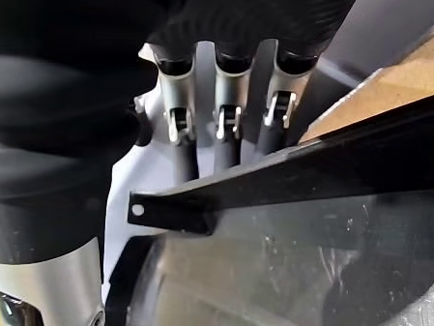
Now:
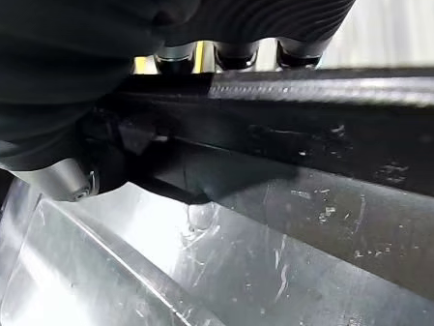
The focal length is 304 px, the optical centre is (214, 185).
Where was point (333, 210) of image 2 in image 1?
moved
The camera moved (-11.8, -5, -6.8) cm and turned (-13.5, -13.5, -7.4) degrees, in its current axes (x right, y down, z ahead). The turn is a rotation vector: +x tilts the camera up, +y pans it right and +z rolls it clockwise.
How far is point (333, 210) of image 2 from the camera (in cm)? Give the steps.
Same point in image 1: it moved, so can't triangulate
Estimated depth ≈ 8.2 cm
